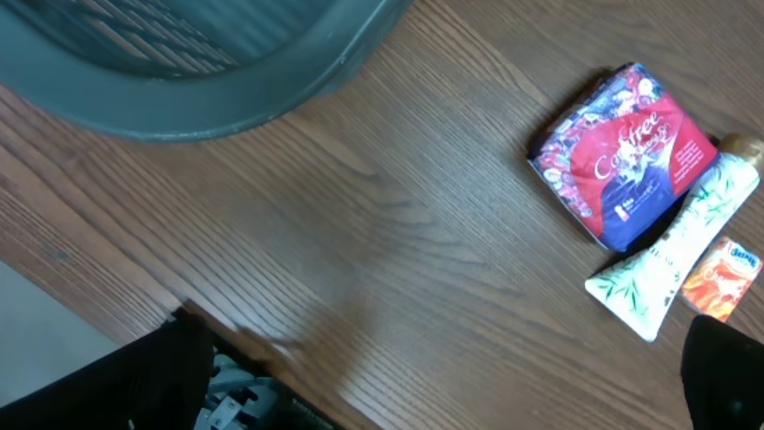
(1) how much distance between gripper fingers and the red packet near (723, 276)
(in m) Leave out the unit.
Solution: 0.431
(2) Fingertips to the tube near (637, 286): how far? (in m) Leave out the unit.
Solution: 0.361
